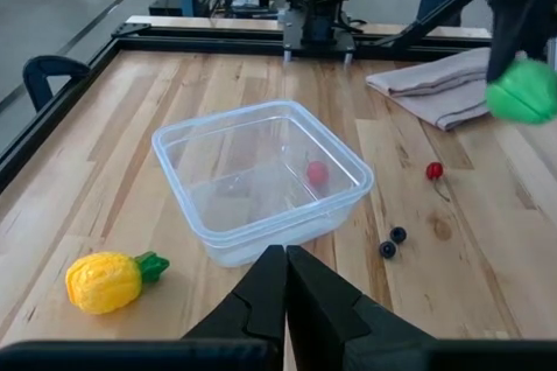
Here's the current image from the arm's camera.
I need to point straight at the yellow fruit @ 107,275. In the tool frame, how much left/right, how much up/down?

left by 4.9 inches; down by 3.9 inches

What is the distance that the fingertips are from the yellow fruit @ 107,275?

about 8.8 inches

